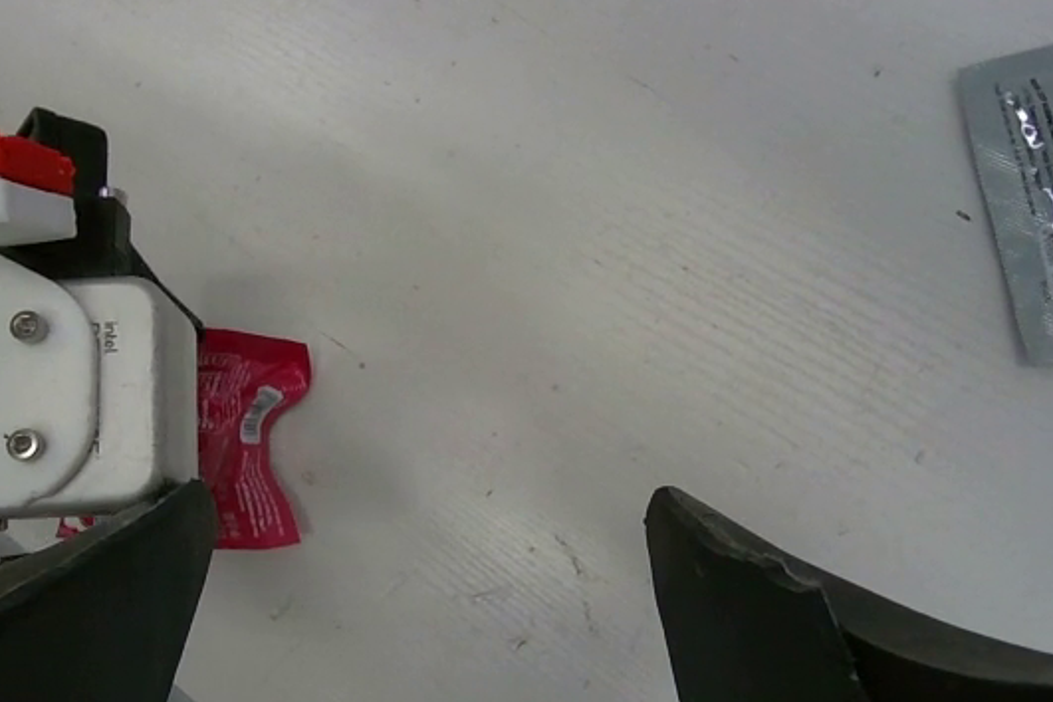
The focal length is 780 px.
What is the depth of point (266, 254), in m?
0.30
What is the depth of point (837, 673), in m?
0.08
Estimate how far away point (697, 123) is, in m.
0.25
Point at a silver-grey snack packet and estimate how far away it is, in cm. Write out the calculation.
Pixel: (1030, 100)
Opposite edges: (1026, 52), (1026, 350)
Apparent span = 350 - 52 = 298 px
Physical span: about 8.7 cm
Distance = focal length * physical span / apparent span = 780 * 8.7 / 298 = 22.8 cm
